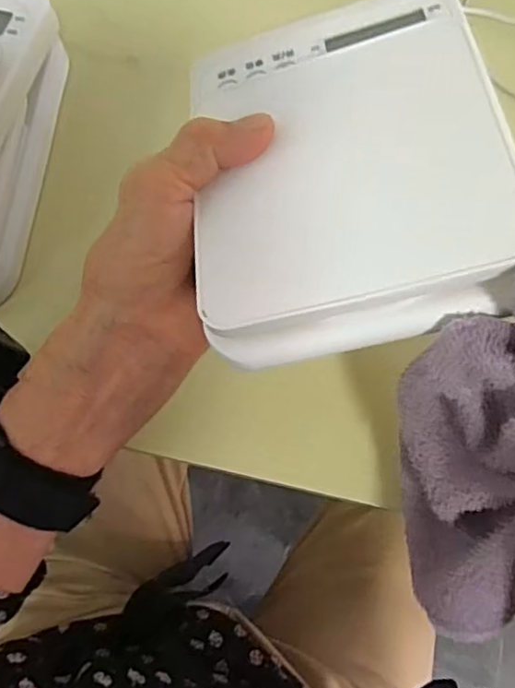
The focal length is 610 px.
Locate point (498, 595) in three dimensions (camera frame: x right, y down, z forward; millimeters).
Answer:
(88, 91, 224)

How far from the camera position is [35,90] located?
13.96 inches

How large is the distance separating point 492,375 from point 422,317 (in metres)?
0.032

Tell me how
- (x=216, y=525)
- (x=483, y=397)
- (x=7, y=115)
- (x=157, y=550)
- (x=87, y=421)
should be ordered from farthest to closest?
(x=216, y=525) → (x=157, y=550) → (x=7, y=115) → (x=87, y=421) → (x=483, y=397)

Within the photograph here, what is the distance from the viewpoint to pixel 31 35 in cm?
33.9

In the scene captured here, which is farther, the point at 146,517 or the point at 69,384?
the point at 146,517

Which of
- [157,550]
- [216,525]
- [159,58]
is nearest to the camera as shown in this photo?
[159,58]

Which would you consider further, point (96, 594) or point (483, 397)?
point (96, 594)

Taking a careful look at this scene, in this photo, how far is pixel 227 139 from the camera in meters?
0.247

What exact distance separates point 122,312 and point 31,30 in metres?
0.203

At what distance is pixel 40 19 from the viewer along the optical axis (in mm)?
342

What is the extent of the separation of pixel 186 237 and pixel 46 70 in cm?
19.5

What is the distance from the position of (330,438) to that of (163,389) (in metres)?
0.098

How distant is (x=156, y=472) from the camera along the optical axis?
23.26 inches

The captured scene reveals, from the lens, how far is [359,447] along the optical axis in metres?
0.313

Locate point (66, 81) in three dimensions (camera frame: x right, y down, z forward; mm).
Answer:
(-120, -166, 383)

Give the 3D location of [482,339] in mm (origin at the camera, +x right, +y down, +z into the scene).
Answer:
(77, -2, 207)

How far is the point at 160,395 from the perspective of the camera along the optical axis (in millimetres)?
267

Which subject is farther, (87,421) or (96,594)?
(96,594)

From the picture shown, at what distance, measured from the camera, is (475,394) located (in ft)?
0.709

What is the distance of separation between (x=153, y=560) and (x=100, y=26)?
0.439 m

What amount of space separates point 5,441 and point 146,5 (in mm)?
305

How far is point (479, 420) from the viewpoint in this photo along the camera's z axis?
22.0 cm
